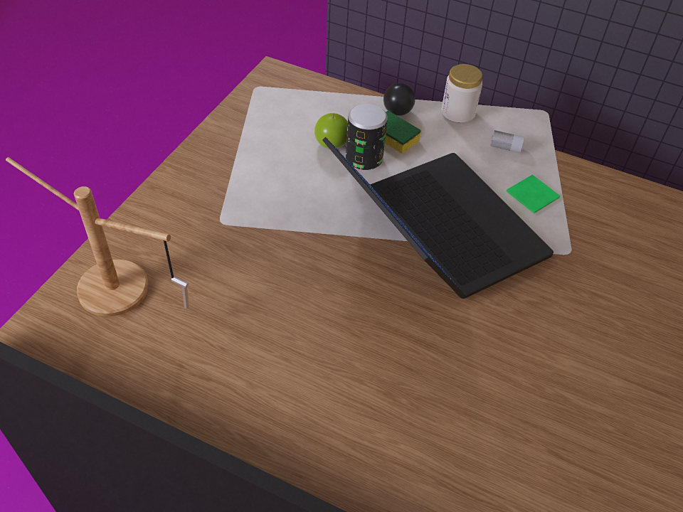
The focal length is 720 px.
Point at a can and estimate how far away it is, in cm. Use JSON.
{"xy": [366, 136], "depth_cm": 134.2}
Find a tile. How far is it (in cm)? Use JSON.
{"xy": [533, 193], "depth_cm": 138.2}
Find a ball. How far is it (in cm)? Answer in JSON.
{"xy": [399, 99], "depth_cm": 147.6}
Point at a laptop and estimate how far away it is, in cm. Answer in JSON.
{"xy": [455, 222], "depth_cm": 131.2}
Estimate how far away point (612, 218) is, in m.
1.356
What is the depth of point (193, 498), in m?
1.029
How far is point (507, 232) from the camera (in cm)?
130.4
